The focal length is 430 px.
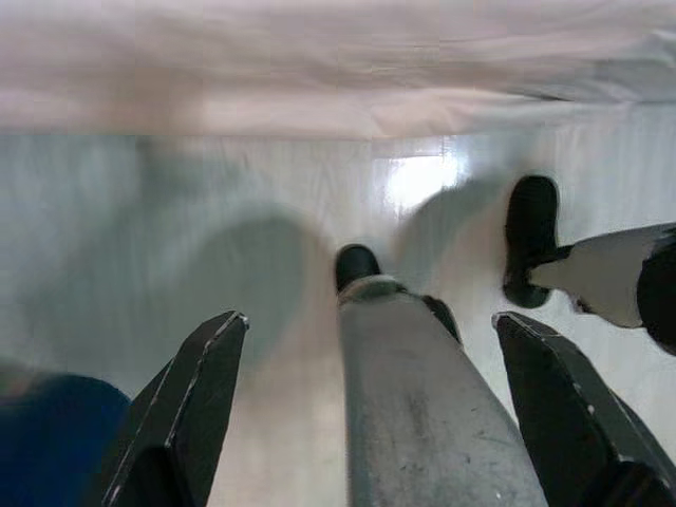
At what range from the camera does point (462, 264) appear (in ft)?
2.073

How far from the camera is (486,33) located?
0.260 metres

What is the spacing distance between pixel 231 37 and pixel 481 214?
461 millimetres

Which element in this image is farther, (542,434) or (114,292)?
(114,292)

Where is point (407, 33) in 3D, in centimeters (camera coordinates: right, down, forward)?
(3.9, -13.1, 25.7)

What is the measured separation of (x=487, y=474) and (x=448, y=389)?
0.040 m

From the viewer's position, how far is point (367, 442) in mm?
148

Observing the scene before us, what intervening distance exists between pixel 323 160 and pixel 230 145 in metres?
0.123

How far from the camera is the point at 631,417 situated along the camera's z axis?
74 millimetres

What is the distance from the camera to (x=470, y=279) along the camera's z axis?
2.089 ft

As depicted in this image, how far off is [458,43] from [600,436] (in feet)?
0.865

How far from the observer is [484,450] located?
0.134 metres

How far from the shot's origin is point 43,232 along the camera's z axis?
586 millimetres

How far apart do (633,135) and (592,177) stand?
0.081 meters

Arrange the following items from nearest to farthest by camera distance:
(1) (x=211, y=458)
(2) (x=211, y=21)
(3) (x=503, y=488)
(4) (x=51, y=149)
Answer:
(1) (x=211, y=458) → (3) (x=503, y=488) → (2) (x=211, y=21) → (4) (x=51, y=149)

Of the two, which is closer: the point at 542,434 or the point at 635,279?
the point at 542,434

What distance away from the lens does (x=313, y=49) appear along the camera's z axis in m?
0.271

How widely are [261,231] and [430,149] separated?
0.840 ft

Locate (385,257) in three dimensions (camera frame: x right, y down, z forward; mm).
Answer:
(60, 9, 611)

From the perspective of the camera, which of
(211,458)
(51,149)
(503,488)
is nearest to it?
(211,458)

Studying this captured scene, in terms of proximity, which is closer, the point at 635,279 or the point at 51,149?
the point at 635,279

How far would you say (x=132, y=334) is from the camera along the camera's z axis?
0.611 metres

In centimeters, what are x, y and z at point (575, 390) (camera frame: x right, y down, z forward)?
(4.2, 2.5, 7.8)
